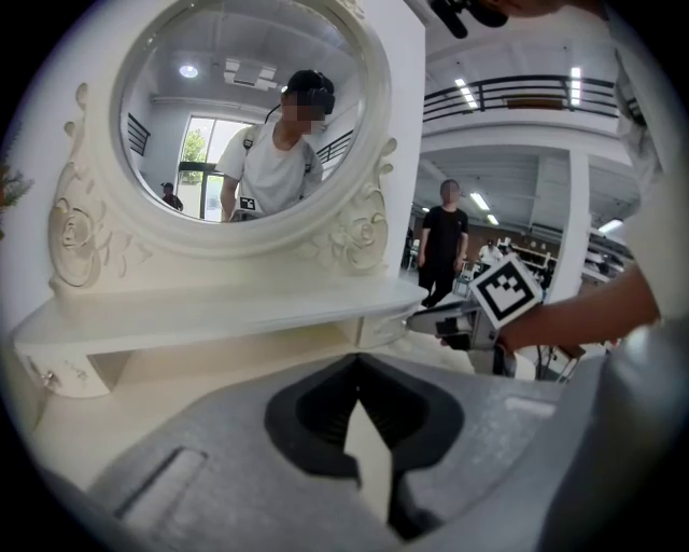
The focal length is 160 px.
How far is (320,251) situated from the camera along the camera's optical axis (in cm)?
31.7

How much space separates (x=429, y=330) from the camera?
0.823 feet

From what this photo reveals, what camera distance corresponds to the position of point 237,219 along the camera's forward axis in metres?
0.231

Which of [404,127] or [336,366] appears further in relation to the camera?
[404,127]

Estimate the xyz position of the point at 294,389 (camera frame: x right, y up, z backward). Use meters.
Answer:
(-0.025, -0.053, -0.062)

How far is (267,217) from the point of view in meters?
0.242

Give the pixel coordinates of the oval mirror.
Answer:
(248, 118)

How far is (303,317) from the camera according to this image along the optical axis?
0.690 ft

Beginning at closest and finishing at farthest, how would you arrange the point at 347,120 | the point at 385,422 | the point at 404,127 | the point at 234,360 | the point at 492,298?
1. the point at 385,422
2. the point at 492,298
3. the point at 234,360
4. the point at 347,120
5. the point at 404,127

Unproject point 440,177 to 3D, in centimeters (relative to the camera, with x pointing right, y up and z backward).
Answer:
(216.8, 230.5, -333.7)

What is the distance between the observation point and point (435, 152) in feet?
7.369

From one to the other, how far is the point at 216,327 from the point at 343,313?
0.170m

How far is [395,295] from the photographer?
0.341 metres

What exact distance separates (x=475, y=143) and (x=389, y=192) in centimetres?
261.2

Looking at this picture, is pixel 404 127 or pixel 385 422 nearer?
pixel 385 422

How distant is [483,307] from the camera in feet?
0.559

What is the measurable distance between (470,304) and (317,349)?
0.891 ft

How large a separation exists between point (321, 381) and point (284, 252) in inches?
9.78
